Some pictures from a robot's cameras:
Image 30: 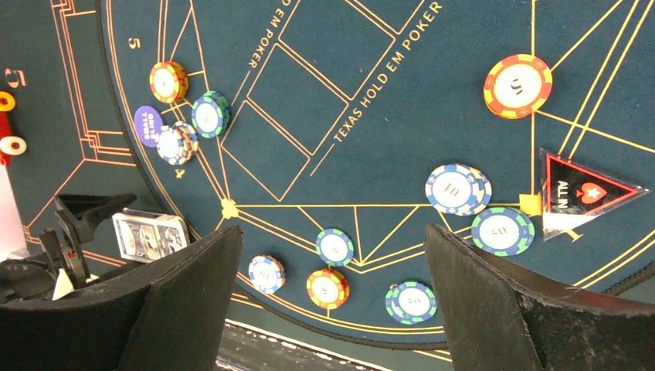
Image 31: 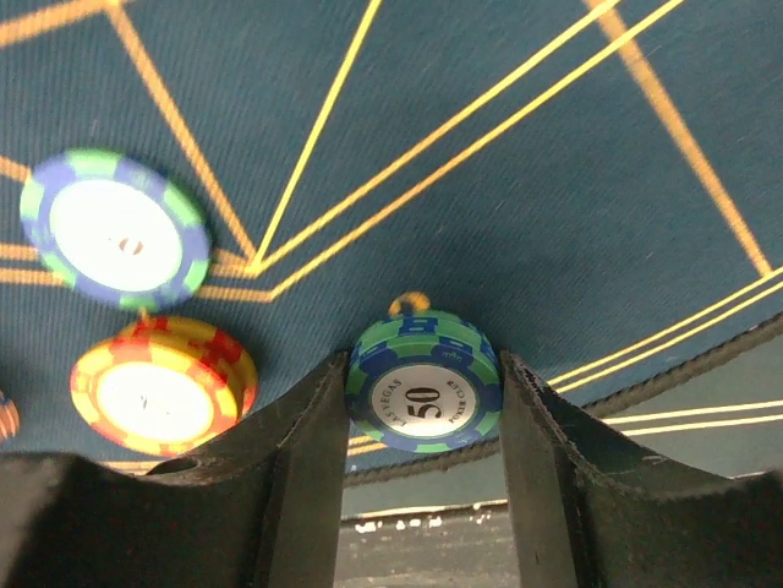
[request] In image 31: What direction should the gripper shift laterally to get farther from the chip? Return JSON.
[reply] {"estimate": "right"}
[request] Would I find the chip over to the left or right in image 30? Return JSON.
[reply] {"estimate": "right"}
